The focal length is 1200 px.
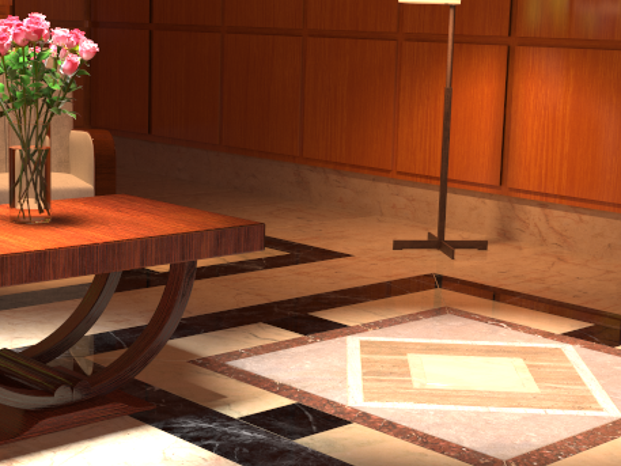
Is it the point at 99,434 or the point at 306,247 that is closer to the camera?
the point at 99,434

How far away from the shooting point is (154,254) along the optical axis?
332 centimetres

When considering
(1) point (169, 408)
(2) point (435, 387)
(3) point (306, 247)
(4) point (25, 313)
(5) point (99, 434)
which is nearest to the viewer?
(5) point (99, 434)

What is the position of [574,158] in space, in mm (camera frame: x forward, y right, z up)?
(6155, 1345, 382)

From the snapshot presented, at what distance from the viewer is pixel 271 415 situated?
11.5ft

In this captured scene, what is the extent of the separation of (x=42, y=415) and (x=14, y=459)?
0.23 meters

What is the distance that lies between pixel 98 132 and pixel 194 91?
9.05 feet

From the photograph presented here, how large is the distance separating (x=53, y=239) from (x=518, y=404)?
149 centimetres

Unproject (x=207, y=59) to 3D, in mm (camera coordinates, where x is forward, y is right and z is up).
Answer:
(8213, -706, 1188)

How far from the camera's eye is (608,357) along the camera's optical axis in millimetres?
4246

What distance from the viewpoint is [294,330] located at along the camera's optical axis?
14.7 feet

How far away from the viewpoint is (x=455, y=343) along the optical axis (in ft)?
14.4

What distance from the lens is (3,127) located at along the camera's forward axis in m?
5.75

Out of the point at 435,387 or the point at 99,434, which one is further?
the point at 435,387

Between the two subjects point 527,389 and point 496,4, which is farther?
point 496,4

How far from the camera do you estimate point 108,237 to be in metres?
3.28

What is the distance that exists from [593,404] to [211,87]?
499cm

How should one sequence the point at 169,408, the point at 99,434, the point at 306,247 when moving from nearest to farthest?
the point at 99,434 < the point at 169,408 < the point at 306,247

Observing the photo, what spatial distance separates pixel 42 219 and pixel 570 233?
354cm

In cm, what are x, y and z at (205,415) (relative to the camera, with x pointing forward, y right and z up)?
(348, -30, -53)

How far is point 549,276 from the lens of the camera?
562 cm

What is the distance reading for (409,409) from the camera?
3.60 meters

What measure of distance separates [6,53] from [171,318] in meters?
0.91
